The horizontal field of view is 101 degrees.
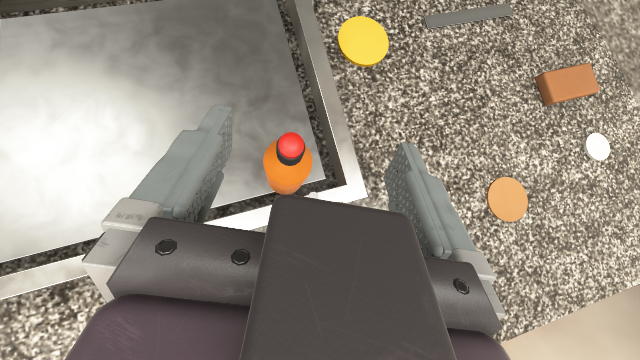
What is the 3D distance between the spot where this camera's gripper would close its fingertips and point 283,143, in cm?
9.3

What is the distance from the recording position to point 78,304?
402 millimetres

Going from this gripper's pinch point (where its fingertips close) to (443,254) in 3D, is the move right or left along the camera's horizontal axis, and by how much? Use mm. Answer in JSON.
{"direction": "right", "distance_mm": 48}

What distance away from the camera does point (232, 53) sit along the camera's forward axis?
477 millimetres

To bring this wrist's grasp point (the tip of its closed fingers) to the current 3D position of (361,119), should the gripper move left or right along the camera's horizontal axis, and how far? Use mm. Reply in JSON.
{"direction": "right", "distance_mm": 83}

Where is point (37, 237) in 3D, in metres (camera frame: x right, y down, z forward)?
(-0.417, 0.085, 0.393)

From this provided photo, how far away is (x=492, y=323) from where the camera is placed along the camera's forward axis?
2.69 inches

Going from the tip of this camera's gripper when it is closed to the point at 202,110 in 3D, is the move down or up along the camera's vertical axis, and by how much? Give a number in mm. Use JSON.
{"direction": "up", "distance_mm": 98}

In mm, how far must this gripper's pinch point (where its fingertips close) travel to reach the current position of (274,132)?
328

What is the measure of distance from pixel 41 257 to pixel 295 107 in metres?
0.458

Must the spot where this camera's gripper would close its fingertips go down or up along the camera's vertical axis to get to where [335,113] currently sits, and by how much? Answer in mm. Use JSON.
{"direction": "up", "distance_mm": 90}

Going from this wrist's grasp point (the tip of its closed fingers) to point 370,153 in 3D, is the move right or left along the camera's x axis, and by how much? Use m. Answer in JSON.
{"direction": "right", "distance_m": 0.099}

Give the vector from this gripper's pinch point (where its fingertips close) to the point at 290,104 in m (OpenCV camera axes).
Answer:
(-0.050, -0.116, 0.324)

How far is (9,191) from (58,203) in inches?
2.68

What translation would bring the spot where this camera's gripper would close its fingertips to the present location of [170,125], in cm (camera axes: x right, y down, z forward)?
(-24.6, -7.0, 28.7)

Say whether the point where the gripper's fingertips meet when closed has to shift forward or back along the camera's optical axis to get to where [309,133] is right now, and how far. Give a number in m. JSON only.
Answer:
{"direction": "forward", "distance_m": 0.322}

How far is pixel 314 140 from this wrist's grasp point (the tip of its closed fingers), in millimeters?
326

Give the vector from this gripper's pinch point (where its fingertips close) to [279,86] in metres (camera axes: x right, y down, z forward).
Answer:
(-0.070, -0.149, 0.325)

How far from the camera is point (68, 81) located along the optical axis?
428mm

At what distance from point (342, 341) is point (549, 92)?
0.747m
